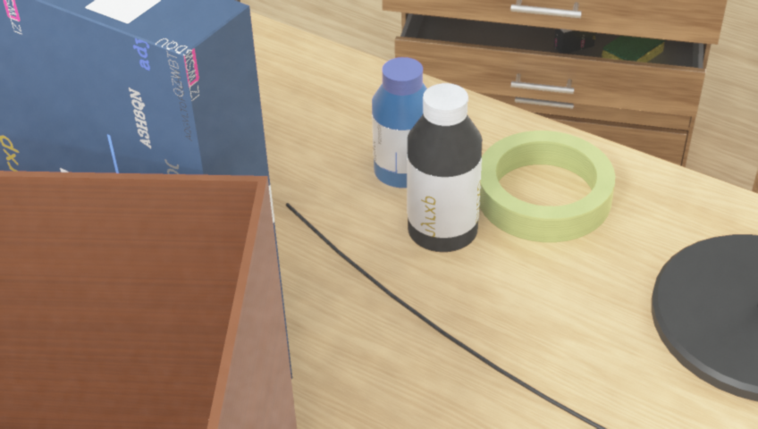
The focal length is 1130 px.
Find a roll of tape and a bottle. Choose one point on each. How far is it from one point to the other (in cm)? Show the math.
Roll of tape: pixel (543, 217), depth ≈ 81.5 cm
Bottle: pixel (396, 118), depth ≈ 83.4 cm
Gap in the image plane ≈ 12.9 cm
Depth gap = 83.4 − 81.5 = 1.9 cm
Distance = √(gap in the image plane² + depth gap²) = √(12.9² + 1.9²) = 13.0 cm
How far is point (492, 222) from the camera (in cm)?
84.5
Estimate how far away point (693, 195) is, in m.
0.865
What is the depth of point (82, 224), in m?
0.577
